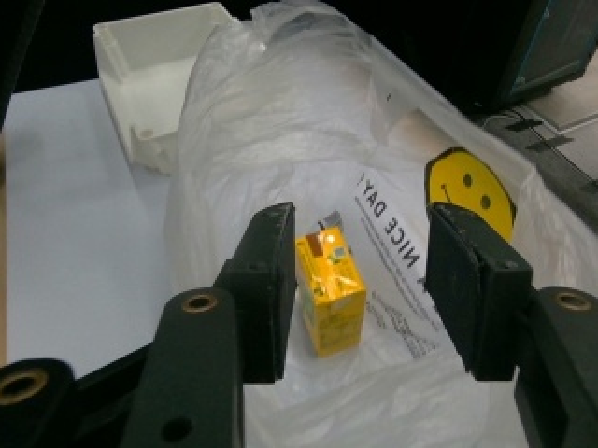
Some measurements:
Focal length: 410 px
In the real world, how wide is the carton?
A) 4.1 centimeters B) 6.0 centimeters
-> A
